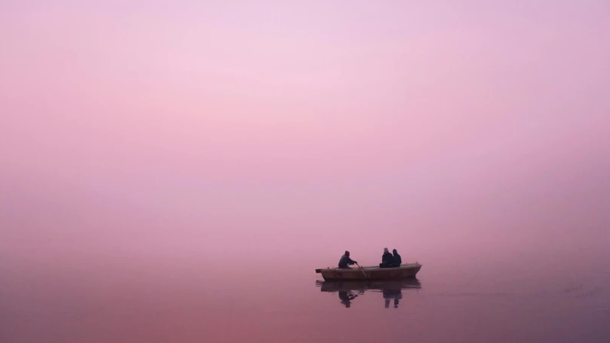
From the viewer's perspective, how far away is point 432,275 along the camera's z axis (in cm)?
2980

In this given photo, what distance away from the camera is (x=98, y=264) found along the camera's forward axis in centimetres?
4420

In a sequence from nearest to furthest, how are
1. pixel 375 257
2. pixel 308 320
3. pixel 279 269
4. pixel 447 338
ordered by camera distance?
1. pixel 447 338
2. pixel 308 320
3. pixel 279 269
4. pixel 375 257

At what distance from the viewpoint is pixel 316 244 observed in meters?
66.7

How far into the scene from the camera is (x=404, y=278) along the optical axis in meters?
27.6

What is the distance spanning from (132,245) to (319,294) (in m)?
54.3

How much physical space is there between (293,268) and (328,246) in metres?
25.0

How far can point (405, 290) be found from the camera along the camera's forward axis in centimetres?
2421

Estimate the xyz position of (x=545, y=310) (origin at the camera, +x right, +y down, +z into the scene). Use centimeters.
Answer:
(876, 508, 1833)

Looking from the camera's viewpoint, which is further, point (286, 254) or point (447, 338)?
point (286, 254)

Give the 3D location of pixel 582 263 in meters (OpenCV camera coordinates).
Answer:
(17.85, 5.95, 32.35)

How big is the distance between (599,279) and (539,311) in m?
9.36

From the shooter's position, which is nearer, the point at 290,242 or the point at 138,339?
the point at 138,339

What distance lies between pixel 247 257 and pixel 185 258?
6271mm

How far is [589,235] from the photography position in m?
58.5

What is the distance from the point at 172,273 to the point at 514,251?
29.5 m

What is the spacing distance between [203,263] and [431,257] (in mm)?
19811

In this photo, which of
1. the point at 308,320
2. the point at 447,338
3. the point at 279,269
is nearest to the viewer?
the point at 447,338

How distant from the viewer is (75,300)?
81.9ft

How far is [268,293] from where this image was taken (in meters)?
26.0

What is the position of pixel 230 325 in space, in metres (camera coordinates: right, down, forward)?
(-2.77, 5.73, 18.61)

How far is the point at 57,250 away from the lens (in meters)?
62.3

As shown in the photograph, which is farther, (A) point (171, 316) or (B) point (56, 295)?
(B) point (56, 295)
